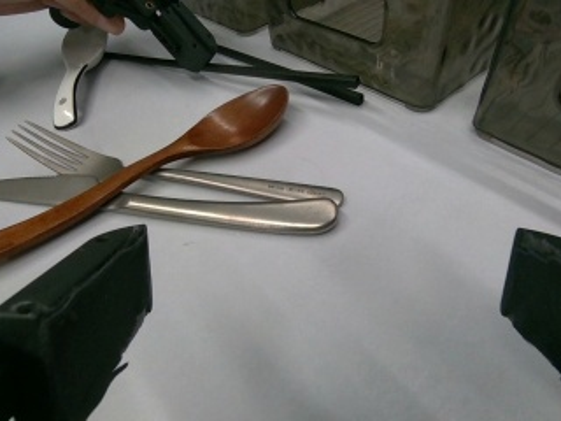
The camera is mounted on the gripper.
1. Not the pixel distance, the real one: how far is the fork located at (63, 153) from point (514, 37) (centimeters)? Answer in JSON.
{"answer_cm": 25.0}
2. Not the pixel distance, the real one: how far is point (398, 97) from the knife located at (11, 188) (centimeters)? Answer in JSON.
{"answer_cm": 23.4}
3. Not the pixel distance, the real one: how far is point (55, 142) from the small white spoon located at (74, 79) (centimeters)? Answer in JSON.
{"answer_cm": 6.4}
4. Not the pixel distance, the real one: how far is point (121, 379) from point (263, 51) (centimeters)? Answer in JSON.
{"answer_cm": 25.1}
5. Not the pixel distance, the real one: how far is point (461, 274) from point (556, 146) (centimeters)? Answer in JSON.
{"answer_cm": 8.2}
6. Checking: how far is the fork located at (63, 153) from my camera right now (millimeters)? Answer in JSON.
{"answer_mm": 237}
